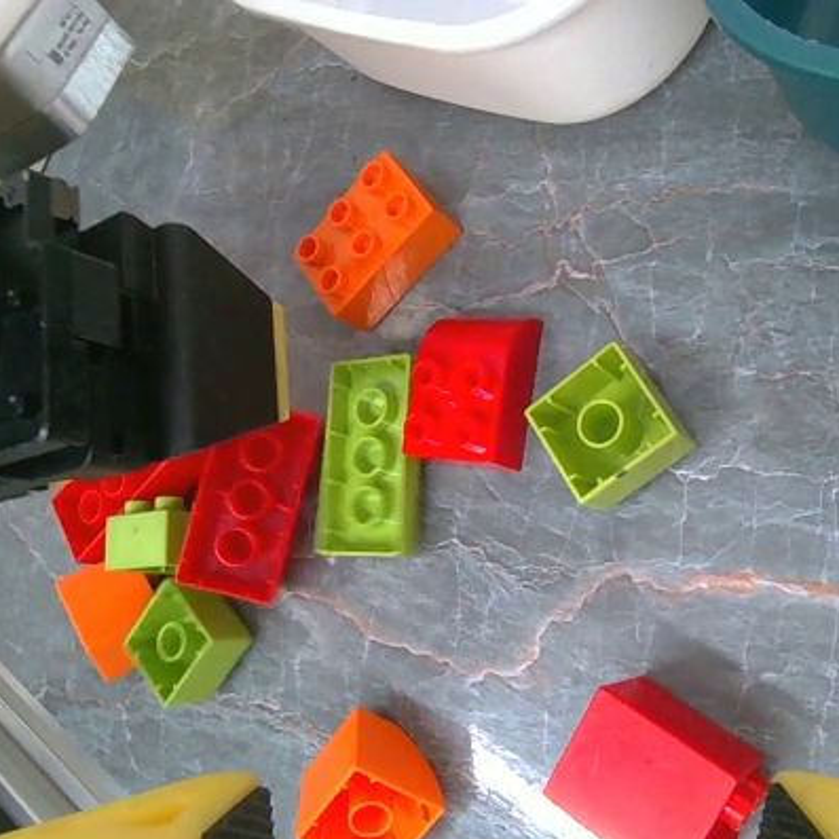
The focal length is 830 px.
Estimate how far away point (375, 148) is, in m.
0.294
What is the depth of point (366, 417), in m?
0.271
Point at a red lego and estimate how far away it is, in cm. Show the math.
Pixel: (658, 776)
Edges: (576, 731), (738, 835)
Apparent size = √((738 − 576)² + (835 − 731)²) = 193 px
Physical size ≈ 4.5 cm
Distance = focal length × physical size ÷ apparent size = 830 × 4.5 ÷ 193 = 19.4 cm
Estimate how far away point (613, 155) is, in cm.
24.9
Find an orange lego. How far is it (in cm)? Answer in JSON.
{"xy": [368, 789], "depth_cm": 24.0}
